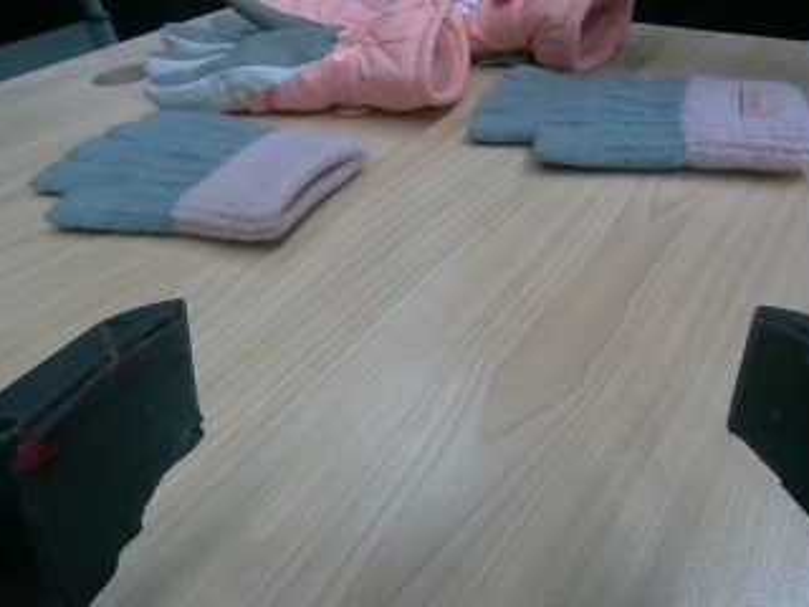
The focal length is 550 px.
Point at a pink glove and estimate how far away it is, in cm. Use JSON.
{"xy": [570, 31], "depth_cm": 30.1}
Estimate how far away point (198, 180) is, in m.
0.246
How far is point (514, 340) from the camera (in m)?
0.174
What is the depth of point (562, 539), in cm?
12.6
